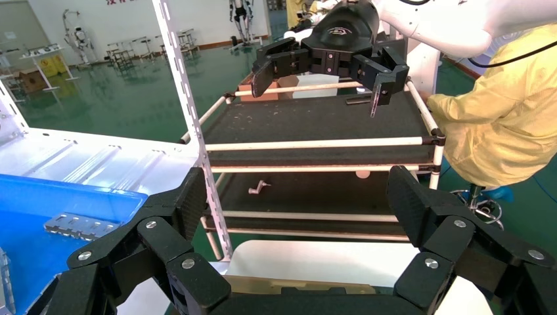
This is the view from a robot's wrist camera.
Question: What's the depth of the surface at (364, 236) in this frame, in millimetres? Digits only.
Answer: 1359

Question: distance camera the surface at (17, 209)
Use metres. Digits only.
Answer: 0.492

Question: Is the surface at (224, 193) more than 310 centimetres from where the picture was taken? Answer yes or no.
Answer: No.

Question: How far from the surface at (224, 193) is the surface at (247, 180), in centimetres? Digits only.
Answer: 16.6

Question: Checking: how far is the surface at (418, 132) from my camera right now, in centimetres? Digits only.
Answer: 112.9

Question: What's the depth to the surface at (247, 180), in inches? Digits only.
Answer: 67.1

